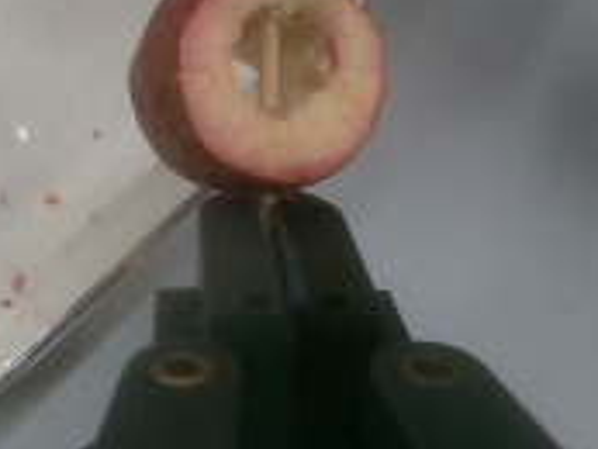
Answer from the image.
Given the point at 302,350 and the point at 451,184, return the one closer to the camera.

the point at 302,350

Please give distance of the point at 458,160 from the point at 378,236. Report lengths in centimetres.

~4 cm

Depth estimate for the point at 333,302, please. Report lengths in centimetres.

~8 cm

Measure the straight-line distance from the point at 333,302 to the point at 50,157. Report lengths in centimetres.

~7 cm

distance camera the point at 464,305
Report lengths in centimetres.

~18 cm

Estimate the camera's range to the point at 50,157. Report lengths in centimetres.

~13 cm

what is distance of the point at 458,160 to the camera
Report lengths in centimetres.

~19 cm

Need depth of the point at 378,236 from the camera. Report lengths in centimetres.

~17 cm

